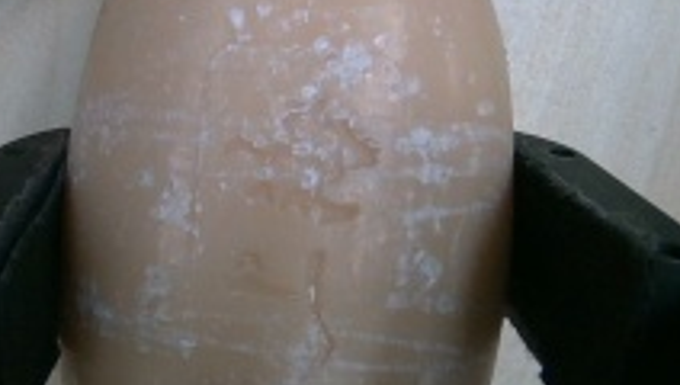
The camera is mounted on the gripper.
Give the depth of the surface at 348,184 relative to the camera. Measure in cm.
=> 7.4 centimeters
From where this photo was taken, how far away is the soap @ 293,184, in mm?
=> 73 millimeters
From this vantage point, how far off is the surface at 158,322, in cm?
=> 7.3 centimeters
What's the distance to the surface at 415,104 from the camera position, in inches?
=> 3.0 inches
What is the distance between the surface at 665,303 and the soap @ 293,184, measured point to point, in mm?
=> 38 millimeters
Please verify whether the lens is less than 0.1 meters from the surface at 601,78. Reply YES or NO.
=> NO
